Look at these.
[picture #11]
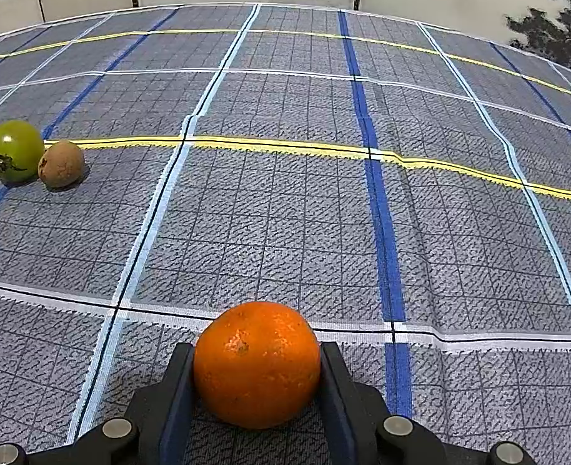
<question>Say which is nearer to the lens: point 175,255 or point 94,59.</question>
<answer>I'd say point 175,255.</answer>
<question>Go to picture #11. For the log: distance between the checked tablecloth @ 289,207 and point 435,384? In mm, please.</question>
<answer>approx 99 millimeters</answer>
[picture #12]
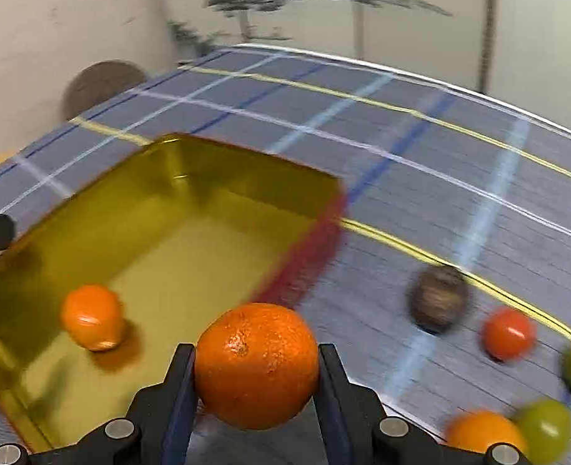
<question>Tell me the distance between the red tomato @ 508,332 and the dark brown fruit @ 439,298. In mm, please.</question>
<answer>Close to 46 millimeters.</answer>
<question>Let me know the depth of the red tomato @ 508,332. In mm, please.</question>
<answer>The depth is 182 millimeters.</answer>
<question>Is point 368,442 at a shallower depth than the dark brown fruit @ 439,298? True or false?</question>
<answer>true</answer>
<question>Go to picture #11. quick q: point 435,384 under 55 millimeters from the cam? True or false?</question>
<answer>false</answer>
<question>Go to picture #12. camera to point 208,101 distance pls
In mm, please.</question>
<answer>489 millimeters, roughly.</answer>
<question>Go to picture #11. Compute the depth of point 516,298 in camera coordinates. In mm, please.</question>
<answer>Its depth is about 146 millimeters.</answer>
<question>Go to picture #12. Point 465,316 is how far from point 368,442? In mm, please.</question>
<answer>Approximately 174 millimeters.</answer>
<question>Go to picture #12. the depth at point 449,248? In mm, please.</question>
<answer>About 264 millimeters.</answer>
